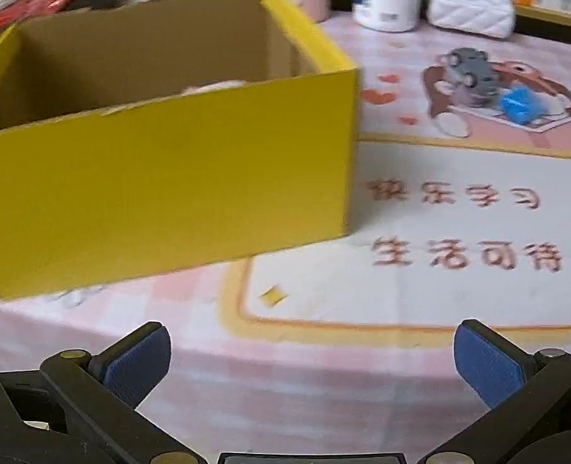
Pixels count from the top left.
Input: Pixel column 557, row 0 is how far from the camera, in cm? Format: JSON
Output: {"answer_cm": 60.9}
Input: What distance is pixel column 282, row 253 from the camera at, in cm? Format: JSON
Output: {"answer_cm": 30.1}
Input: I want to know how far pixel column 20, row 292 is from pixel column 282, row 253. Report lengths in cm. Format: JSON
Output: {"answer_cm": 17.5}
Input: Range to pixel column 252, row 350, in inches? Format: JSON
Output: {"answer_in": 9.8}
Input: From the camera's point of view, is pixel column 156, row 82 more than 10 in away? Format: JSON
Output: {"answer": true}
